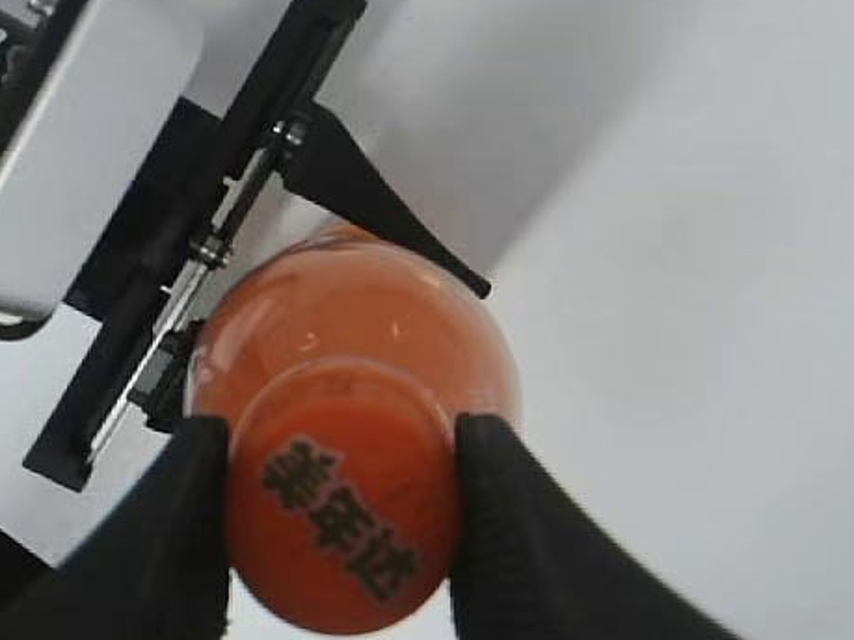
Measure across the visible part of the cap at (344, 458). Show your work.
True span ≈ 3.3 cm
Edges: (344, 358), (344, 633)
Apparent span = 633 - 358 = 275 px
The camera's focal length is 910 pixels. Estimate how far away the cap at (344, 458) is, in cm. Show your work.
Distance from the camera = focal length * true span / apparent span = 910 * 3.3 / 275 = 10.9 cm
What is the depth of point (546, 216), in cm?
33.3
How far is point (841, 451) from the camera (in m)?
0.34
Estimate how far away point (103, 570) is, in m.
0.08
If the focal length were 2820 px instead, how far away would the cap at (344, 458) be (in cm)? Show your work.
Distance from the camera = focal length * true span / apparent span = 2820 * 3.3 / 275 = 33.8 cm
